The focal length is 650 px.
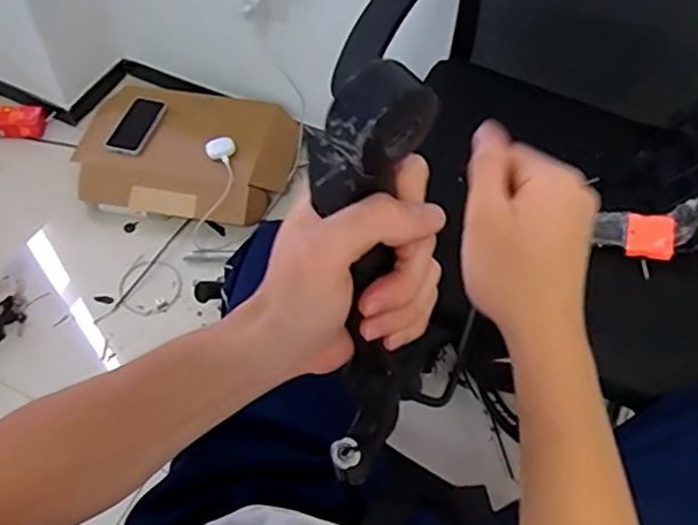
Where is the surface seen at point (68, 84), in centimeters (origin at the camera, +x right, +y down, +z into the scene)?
(-69.2, -43.8, 158.4)

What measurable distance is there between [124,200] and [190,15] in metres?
0.47

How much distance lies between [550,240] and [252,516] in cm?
30.1

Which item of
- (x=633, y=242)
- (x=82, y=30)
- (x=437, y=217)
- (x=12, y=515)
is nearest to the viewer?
(x=437, y=217)

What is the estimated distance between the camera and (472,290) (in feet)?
1.16

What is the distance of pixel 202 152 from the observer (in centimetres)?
131.8

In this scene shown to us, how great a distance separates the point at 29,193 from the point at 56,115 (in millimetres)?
188

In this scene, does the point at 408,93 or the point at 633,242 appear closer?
the point at 408,93

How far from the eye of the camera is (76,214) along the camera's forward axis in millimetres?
1386

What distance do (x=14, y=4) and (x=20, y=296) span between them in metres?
0.64

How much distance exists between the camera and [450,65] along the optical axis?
1048 mm

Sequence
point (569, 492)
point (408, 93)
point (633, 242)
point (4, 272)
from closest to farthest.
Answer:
point (408, 93)
point (569, 492)
point (633, 242)
point (4, 272)

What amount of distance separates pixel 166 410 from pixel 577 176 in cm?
25.0

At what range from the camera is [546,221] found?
13.43 inches

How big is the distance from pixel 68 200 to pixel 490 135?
1.22 metres

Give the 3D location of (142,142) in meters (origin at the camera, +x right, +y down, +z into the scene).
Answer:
(-0.429, -0.249, 1.336)

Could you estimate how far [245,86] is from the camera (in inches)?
67.58

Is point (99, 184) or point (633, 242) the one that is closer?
point (633, 242)

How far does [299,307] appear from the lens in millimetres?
279

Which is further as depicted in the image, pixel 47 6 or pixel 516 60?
pixel 47 6

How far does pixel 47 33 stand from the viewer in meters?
1.46

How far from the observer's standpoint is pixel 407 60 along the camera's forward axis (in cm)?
127.0

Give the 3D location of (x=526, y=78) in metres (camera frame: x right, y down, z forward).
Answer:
(0.278, -0.289, 1.027)
